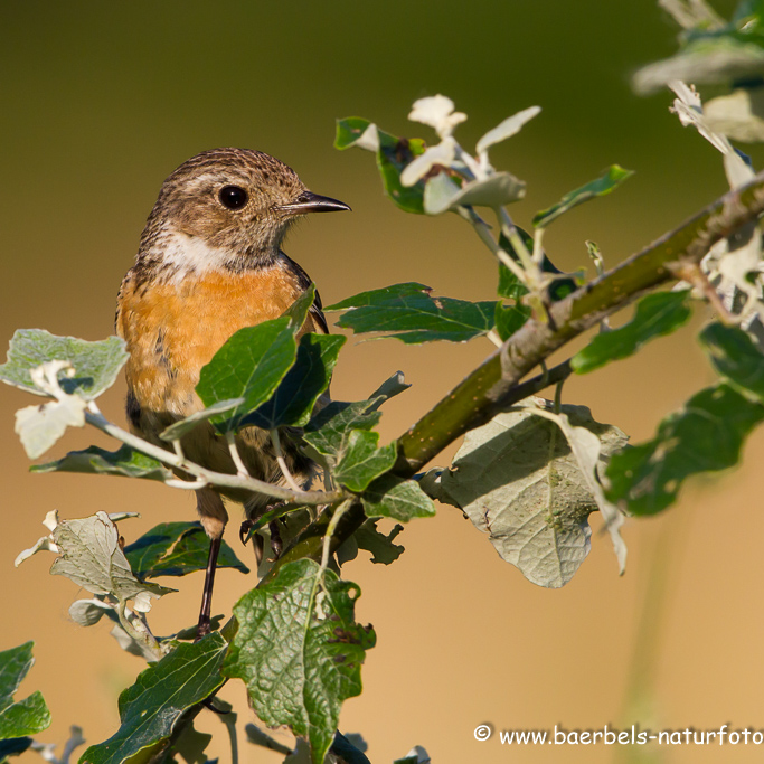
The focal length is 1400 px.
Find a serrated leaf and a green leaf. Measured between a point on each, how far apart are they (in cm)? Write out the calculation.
Serrated leaf: at (528, 490), depth: about 33.3 cm
Green leaf: at (415, 316), depth: about 32.0 cm
Gap in the image plane: about 5.0 cm
Depth gap = 33.3 - 32.0 = 1.3 cm
Straight-line distance = sqrt(gap in the image plane^2 + depth gap^2) = sqrt(5.0^2 + 1.3^2) = 5.2 cm
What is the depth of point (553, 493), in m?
0.333
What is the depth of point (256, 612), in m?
0.320
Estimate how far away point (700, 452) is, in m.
0.262
